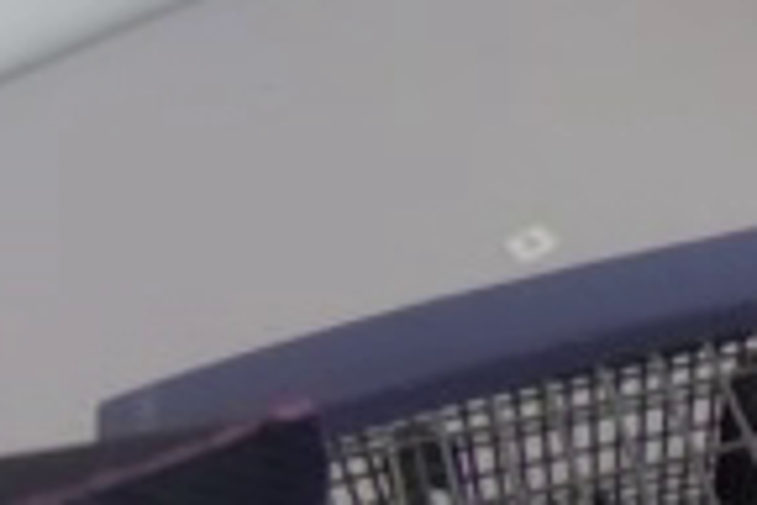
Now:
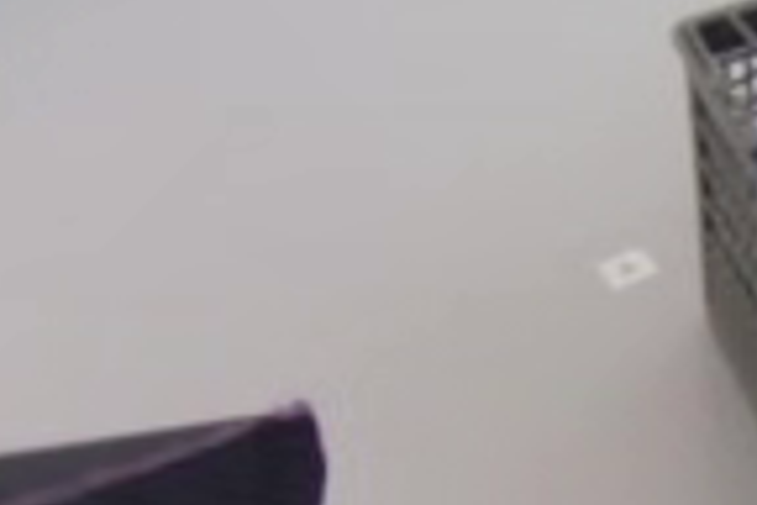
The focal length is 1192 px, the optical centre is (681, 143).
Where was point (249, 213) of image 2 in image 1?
out of view
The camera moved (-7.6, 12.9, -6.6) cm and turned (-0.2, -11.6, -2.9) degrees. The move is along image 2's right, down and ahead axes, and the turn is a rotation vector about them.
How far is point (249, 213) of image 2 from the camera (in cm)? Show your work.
Match in image 1: out of view, so can't triangulate
Depth by eye ~ 45.6 cm
